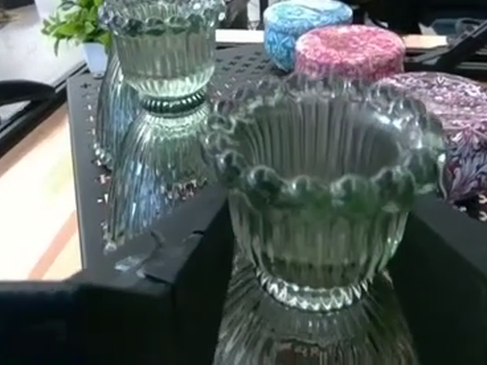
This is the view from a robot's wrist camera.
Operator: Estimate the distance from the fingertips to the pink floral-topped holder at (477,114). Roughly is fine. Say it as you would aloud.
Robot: eleven centimetres
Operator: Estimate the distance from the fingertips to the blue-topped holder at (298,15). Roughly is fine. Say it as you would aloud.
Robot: twenty-one centimetres
